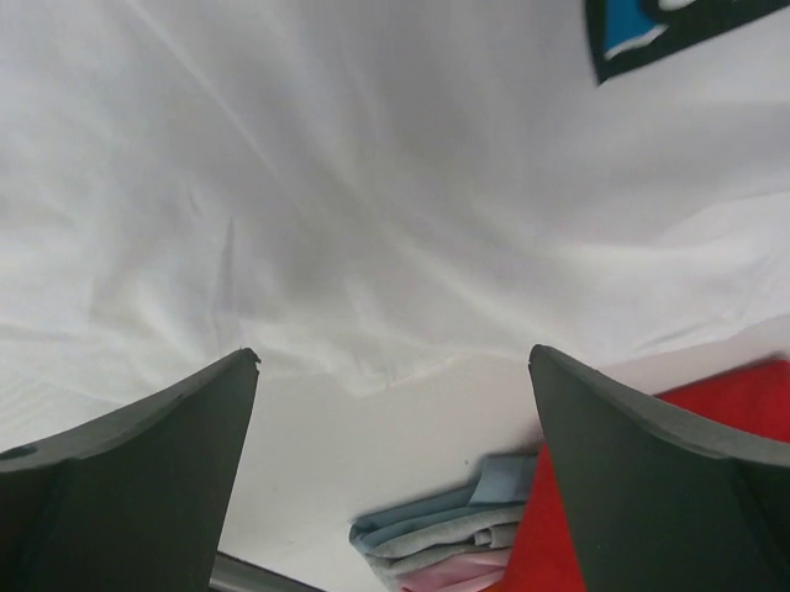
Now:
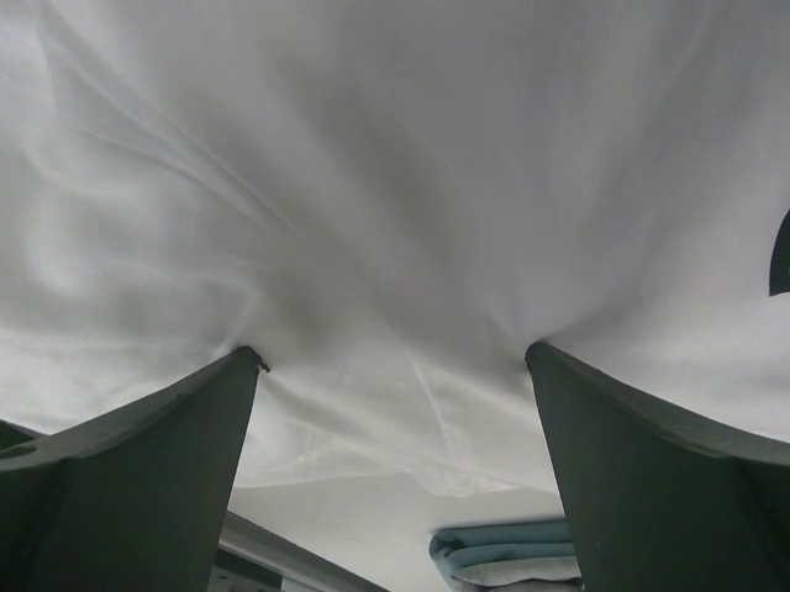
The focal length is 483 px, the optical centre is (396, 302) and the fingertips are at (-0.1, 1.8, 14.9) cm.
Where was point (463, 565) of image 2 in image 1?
[376, 543]
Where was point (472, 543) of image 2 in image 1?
[383, 524]
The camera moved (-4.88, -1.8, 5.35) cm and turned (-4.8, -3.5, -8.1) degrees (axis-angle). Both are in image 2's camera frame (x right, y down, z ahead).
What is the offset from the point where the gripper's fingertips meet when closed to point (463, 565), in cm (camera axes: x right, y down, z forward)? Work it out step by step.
Match in image 1: (376, 543)
Lens distortion: small
With the camera's turn undone = (376, 543) rotated by (4.8, 3.5, 8.1) degrees = (376, 491)
Shift in x = 376 - 463 = -87 px
Pixels from centre = 376 - 396 = -20 px
Depth = (focal length · move right - pixels from centre · move ahead) / shift = (483 · (-4.88) - (-20) · 5.35) / (-87) = (-2357.04 - (-107)) / (-87) = -2250.04 / (-87) = 25.9 cm
Right of the camera = (x - centre x) · depth / focal length = (463 - 396) · 25.9 / 483 = 3.6 cm
Down from the camera = (y - centre y) · depth / focal length = (565 - 302) · 25.9 / 483 = 14.1 cm
From the fingertips = (right, down, depth) - fingertips = (3.6, 14.1, 25.9) - (-0.1, 1.8, 14.9) = (3.7, 12.3, 11.0) cm
Is that point where the fingertips would close? no
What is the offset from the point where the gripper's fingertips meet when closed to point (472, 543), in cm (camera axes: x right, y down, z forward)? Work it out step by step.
Match in image 1: (383, 524)
Lens distortion: small
With the camera's turn undone = (383, 524) rotated by (4.8, 3.5, 8.1) degrees = (385, 475)
Shift in x = 385 - 472 = -87 px
Pixels from centre = 385 - 396 = -11 px
Depth = (focal length · move right - pixels from centre · move ahead) / shift = (483 · (-4.88) - (-11) · 5.35) / (-87) = (-2357.04 - (-58.85)) / (-87) = -2298.19 / (-87) = 26.4 cm
Right of the camera = (x - centre x) · depth / focal length = (472 - 396) · 26.4 / 483 = 4.2 cm
Down from the camera = (y - centre y) · depth / focal length = (543 - 302) · 26.4 / 483 = 13.2 cm
From the fingertips = (right, down, depth) - fingertips = (4.2, 13.2, 26.4) - (-0.1, 1.8, 14.9) = (4.3, 11.4, 11.5) cm
Is that point where the fingertips would close? no
